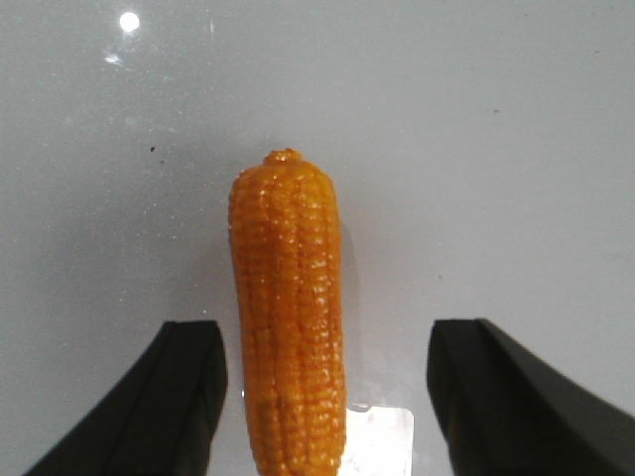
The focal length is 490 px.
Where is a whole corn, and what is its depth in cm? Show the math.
Position in the image: (285, 238)
Opposite edges: (240, 314), (340, 311)
Apparent span = sqrt((340 - 240)^2 + (314 - 311)^2) = 100 px
Physical span: about 3.7 cm
Depth = focal length * physical span / apparent span = 490 * 3.7 / 100 = 18.1 cm
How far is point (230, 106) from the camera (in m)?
0.22
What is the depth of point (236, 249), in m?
0.18
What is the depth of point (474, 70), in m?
0.24
